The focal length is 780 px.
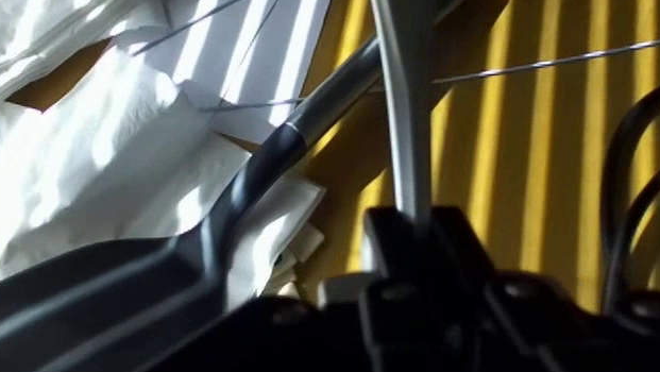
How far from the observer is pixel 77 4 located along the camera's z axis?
416 mm

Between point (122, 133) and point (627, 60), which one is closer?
point (122, 133)

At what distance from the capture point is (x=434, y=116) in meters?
0.437

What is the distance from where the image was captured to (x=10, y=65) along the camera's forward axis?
0.401 meters

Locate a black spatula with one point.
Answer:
(103, 317)

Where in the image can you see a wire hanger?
(656, 43)

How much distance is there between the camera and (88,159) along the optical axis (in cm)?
36.8

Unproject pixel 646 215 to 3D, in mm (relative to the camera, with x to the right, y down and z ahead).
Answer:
(165, 15, 422)

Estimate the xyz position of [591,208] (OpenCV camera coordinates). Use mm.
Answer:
(137, 12, 422)

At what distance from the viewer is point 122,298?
35.0 centimetres

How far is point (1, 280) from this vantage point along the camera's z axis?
1.112 feet

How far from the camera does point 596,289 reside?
1.321ft

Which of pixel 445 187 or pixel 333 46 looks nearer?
pixel 445 187

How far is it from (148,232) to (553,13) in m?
0.272

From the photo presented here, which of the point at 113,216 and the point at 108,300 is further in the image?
the point at 113,216

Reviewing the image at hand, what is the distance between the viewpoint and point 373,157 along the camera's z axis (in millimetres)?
422

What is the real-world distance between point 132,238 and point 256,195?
6.5cm

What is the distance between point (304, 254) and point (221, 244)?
42mm

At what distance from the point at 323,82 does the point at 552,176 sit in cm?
13.4
